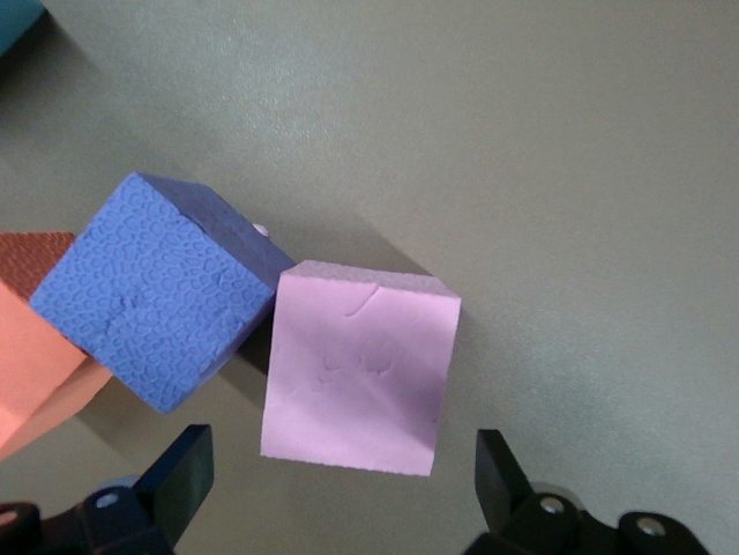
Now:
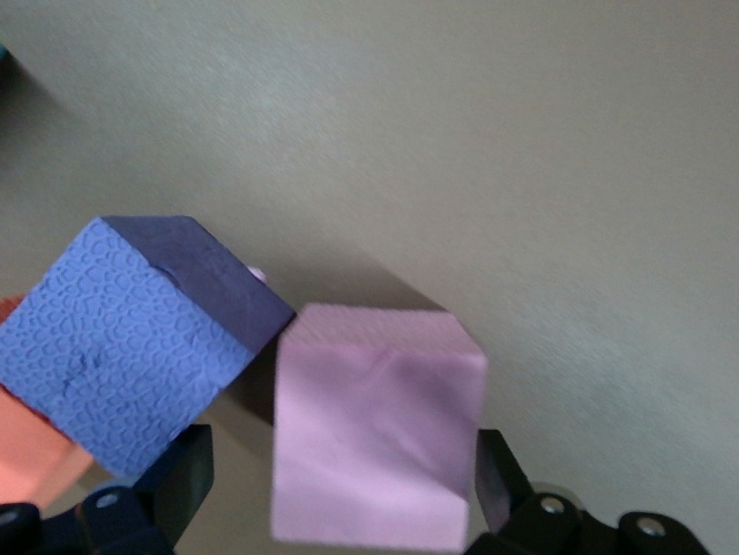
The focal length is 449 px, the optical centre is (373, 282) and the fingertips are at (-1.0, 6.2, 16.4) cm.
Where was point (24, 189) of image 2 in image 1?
[51, 138]
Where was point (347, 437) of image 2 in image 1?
[333, 366]
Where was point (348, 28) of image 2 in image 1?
[357, 11]
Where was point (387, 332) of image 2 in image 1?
[375, 279]
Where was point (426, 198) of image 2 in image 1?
[419, 170]
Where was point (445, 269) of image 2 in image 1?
[432, 237]
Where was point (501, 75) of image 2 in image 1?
[494, 64]
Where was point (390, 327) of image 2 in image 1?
[378, 278]
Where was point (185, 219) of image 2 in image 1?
[203, 186]
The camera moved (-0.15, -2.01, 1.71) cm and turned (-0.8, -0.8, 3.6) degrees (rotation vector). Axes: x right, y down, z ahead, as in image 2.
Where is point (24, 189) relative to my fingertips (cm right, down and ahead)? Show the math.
Same point in image 1: (51, 138)
Lens distortion: small
With the camera's turn undone = (51, 138) rotated by (0.8, 0.8, -3.6) degrees = (51, 153)
Parallax in y = 153 - 189 = -36 px
Pixels from centre = 153 - 282 = -129 px
Depth = (focal length × move down - pixels from centre × move ahead) / parallax = (449 × (-2.01) - (-129) × 1.71) / (-36) = (-902.49 - (-220.59)) / (-36) = -681.9 / (-36) = 18.9 cm
Right of the camera = (x - centre x) × depth / focal length = (24 - 373) × 18.9 / 449 = -14.7 cm
Down from the camera = (y - centre y) × depth / focal length = (189 - 282) × 18.9 / 449 = -3.9 cm
From the fingertips = (right, down, depth) - fingertips = (-14.7, -3.9, 18.9) - (-1.0, 6.2, 16.4) = (-13.7, -10.1, 2.5) cm
If I closed now, would that point be between the fingertips? no
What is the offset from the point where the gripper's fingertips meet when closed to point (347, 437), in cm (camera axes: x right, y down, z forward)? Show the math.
Same point in image 1: (333, 366)
Lens distortion: small
With the camera's turn undone = (333, 366) rotated by (0.8, 0.8, -3.6) degrees = (345, 362)
Parallax in y = 362 - 437 = -75 px
Pixels from centre = 362 - 282 = 80 px
Depth = (focal length × move down - pixels from centre × move ahead) / parallax = (449 × (-2.01) - 80 × 1.71) / (-75) = (-902.49 - 136.8) / (-75) = -1039.29 / (-75) = 13.9 cm
Right of the camera = (x - centre x) × depth / focal length = (347 - 373) × 13.9 / 449 = -0.8 cm
Down from the camera = (y - centre y) × depth / focal length = (437 - 282) × 13.9 / 449 = 4.8 cm
From the fingertips = (right, down, depth) - fingertips = (-0.8, 4.8, 13.9) - (-1.0, 6.2, 16.4) = (0.2, -1.4, -2.5) cm
If I closed now, would that point be between the fingertips? maybe
